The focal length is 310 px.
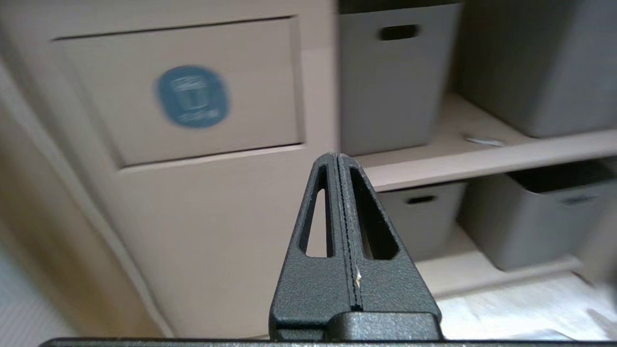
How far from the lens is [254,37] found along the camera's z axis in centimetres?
42.4

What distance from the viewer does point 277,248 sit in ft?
2.194

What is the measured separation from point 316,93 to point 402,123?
291 millimetres

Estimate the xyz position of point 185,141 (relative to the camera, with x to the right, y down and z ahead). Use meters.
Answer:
(-0.196, -0.057, 0.503)

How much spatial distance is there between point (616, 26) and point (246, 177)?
29.30 inches

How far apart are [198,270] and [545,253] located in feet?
3.165

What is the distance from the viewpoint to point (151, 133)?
482mm

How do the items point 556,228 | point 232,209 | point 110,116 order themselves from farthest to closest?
point 556,228 > point 232,209 > point 110,116

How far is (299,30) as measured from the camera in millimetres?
427

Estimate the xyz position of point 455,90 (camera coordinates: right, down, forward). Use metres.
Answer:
(0.473, -0.276, 0.994)

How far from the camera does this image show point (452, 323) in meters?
0.846

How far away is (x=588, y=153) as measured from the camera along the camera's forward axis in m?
0.684

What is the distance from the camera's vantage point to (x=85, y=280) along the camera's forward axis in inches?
21.98

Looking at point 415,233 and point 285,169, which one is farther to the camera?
point 415,233

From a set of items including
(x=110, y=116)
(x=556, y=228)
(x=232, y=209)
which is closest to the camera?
(x=110, y=116)

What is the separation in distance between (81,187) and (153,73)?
23.0cm

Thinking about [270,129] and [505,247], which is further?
[505,247]

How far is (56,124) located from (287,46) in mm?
342

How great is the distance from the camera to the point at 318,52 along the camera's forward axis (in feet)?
1.473

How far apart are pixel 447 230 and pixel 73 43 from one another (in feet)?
3.078

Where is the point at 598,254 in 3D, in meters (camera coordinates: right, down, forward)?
(0.840, 0.226, 0.889)

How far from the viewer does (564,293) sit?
2.919ft

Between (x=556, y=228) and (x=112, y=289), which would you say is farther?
(x=556, y=228)
